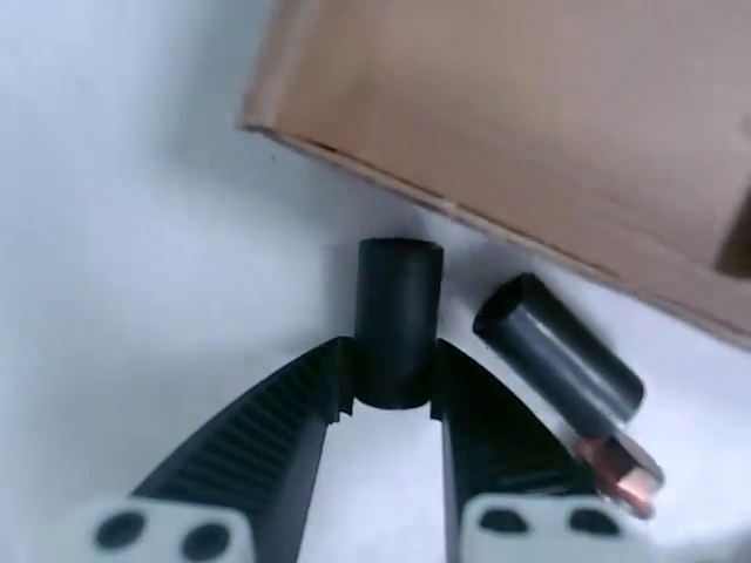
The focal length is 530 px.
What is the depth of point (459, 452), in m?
0.091
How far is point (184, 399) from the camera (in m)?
0.128
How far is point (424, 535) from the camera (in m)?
0.132
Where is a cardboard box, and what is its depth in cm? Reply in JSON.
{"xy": [528, 117], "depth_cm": 10.9}
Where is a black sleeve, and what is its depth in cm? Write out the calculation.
Pixel: (398, 299)
Edge pixels: (391, 408), (402, 238)
Size in the image = √((402 - 391)² + (408 - 238)²) = 170 px
Real size ≈ 3.6 cm
Distance from the camera = focal length · real size / size in the image = 530 · 3.6 / 170 = 11.2 cm
